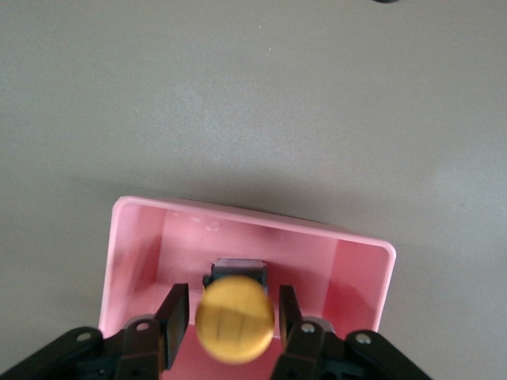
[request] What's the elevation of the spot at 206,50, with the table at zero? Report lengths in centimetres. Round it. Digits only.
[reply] 0
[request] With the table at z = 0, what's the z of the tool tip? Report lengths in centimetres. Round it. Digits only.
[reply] 7
